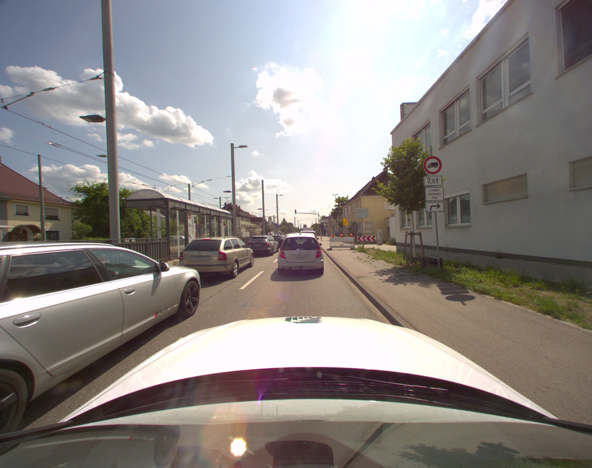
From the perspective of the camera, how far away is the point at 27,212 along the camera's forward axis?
25665mm

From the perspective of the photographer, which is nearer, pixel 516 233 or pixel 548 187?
pixel 548 187

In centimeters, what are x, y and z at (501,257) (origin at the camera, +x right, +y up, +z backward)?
(838, -103, -924)

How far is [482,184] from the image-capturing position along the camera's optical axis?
404 inches

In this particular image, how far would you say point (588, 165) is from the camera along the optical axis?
21.5 ft

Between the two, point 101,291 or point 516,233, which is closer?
point 101,291

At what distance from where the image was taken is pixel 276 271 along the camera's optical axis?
367 inches

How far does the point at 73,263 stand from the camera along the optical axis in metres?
2.54

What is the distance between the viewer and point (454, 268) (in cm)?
728

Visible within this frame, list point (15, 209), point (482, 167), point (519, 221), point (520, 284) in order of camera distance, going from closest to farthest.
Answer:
point (520, 284)
point (519, 221)
point (482, 167)
point (15, 209)

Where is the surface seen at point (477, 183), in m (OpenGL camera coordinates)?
(8.43, 2.33, -10.55)

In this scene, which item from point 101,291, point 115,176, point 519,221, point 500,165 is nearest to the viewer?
point 101,291

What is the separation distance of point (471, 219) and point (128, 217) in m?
41.3

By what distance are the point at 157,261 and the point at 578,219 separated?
11.2 meters

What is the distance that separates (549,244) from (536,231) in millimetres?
589

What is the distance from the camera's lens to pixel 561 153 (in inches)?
280

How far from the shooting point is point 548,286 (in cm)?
483

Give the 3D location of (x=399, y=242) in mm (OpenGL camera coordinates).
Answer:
(8623, -867, -19243)

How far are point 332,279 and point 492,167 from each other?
28.7ft

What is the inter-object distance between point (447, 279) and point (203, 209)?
38.6 ft

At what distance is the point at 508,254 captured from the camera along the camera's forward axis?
29.7 ft

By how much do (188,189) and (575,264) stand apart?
34.6 m

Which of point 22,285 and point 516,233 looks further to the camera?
point 516,233
